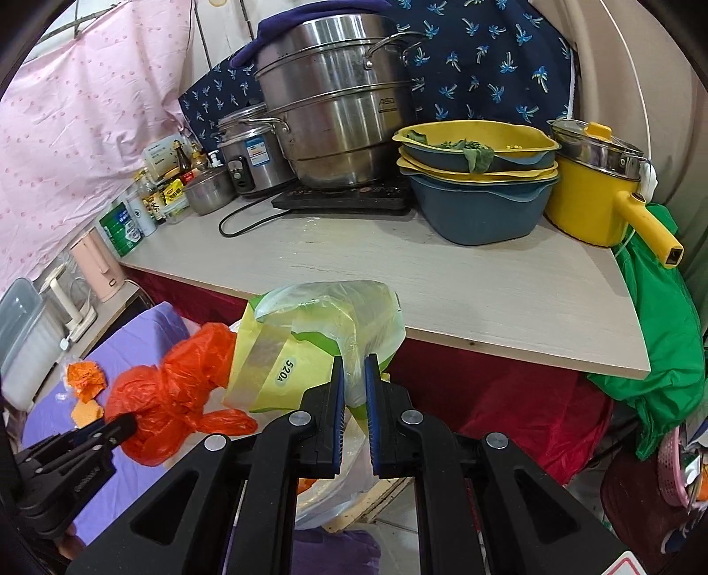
**Question:** The counter at pixel (443, 274) and the steel steamer pot at pixel (336, 102): distance? Tell me briefly.
**Answer:** About 11.9 inches apart.

**Question:** Which has the lower depth value, the yellow-green plastic bag at pixel (310, 336) or the rice cooker at pixel (248, 151)? Tell me briefly.
**Answer:** The yellow-green plastic bag is the nearer one.

**Question:** The counter at pixel (443, 274) closer than the orange bag at pixel (177, 389)? Yes or no?
**Answer:** no

**Question:** Estimate how far from the lens the surface at (571, 360) is. Tell me briefly.
**Answer:** Roughly 7.4 inches from the viewpoint.

**Question:** Let me know the depth of the surface at (334, 342). Tell me briefly.
**Answer:** Roughly 5.1 inches from the viewpoint.

